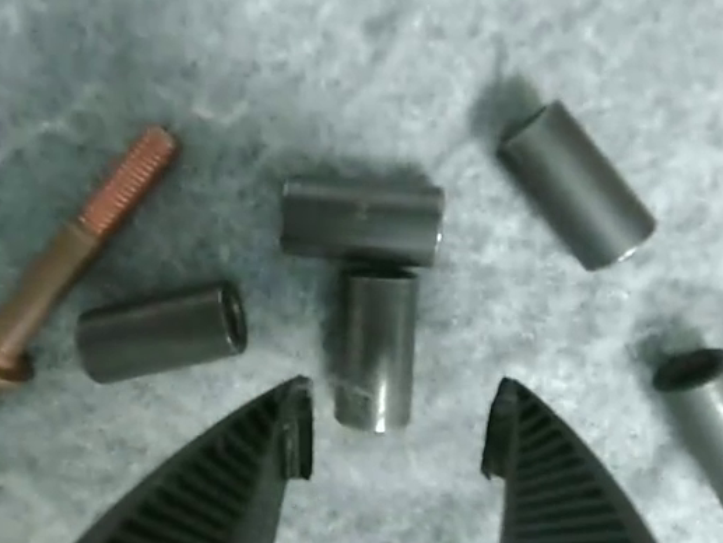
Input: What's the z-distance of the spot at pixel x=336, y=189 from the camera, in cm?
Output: 13.2 centimetres.
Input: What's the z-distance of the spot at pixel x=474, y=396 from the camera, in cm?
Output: 14.8 centimetres.
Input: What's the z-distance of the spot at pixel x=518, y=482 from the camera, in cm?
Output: 9.7 centimetres.
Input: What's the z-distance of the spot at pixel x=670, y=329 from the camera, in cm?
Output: 14.4 centimetres.
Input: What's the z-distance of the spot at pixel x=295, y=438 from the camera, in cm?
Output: 11.5 centimetres.
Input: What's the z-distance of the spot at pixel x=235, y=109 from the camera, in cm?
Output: 14.4 centimetres.
